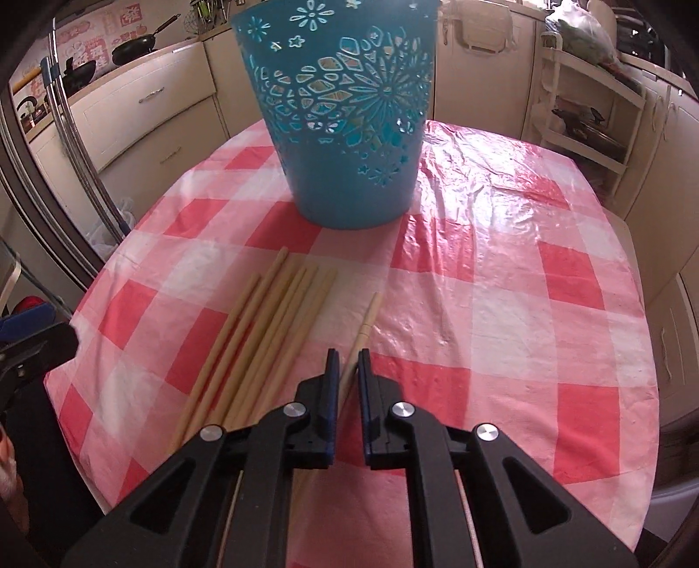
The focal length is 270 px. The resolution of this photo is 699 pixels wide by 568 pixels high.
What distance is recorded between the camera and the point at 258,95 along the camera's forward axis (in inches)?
4.77

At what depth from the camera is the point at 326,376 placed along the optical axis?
100 mm

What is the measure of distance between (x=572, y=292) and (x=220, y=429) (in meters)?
0.210

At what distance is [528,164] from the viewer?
235 millimetres

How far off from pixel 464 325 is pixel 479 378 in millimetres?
31

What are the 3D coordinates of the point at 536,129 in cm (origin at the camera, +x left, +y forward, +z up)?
(-64.0, 62.3, 55.7)

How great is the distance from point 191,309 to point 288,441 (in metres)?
0.133

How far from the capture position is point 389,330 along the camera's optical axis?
141 millimetres

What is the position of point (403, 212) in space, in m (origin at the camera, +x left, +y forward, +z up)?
(-0.041, 0.194, 0.060)

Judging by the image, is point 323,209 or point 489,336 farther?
point 323,209

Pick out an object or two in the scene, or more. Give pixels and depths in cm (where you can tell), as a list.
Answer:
- pink checked tablecloth (502, 261): 16.0 cm
- white shelf rack (585, 110)
- teal cut-out basket (349, 130): 12.3 cm

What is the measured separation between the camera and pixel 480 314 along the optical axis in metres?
0.140

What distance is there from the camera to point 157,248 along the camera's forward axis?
0.673ft

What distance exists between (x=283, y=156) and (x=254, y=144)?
20.4 centimetres

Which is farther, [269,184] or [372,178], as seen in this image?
[269,184]

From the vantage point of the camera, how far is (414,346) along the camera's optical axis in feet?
0.439

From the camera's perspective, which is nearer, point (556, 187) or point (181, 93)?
point (556, 187)

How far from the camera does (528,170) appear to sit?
8.93 inches
